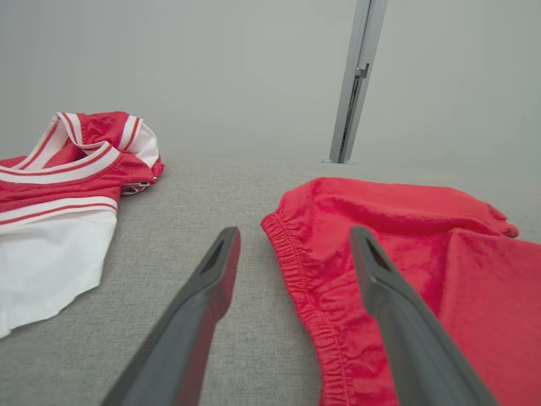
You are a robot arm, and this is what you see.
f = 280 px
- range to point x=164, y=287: 223 mm.
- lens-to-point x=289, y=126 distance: 781 mm.
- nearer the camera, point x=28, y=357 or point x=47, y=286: Point x=28, y=357.
